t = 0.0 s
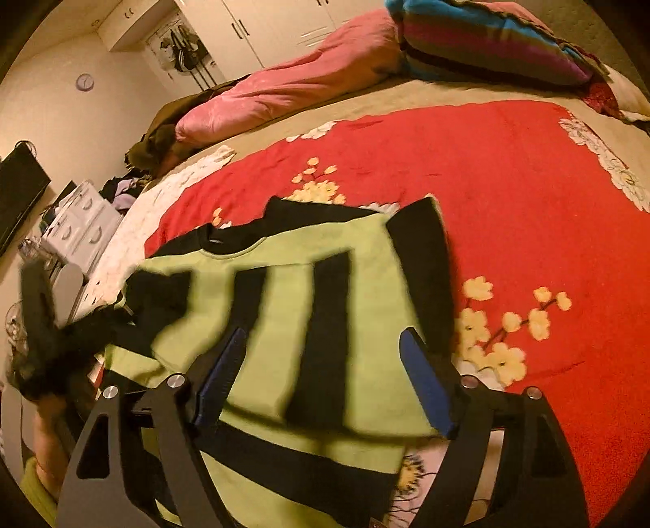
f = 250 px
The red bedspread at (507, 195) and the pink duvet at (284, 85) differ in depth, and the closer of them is the red bedspread.
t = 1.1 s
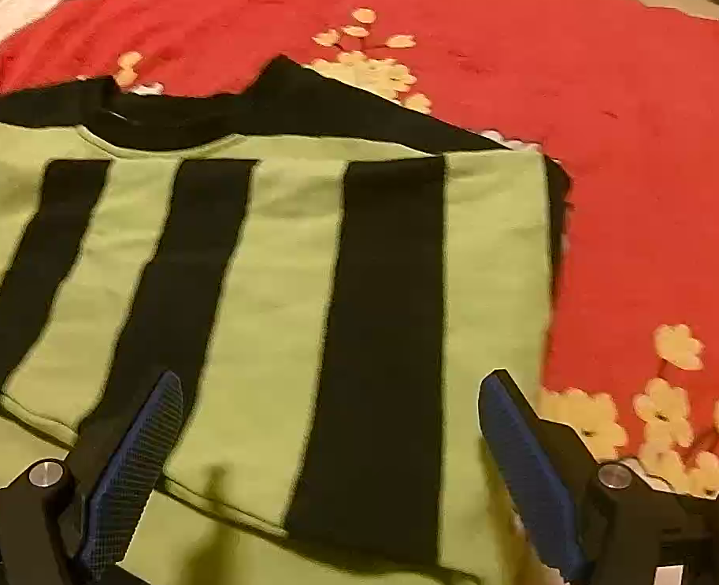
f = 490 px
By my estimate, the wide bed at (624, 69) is 27 cm from the camera.
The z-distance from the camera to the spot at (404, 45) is 29 cm.
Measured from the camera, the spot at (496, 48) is 28 cm away.
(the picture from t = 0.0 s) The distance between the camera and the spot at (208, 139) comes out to 78 cm.
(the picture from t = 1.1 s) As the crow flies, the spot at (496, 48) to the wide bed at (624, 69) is 9 cm.
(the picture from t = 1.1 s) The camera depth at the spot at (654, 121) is 24 cm.
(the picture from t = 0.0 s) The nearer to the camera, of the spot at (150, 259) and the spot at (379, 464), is the spot at (379, 464).
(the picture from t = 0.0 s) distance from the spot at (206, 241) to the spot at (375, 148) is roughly 27 cm
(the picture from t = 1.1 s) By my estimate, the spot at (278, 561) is 12 cm from the camera.
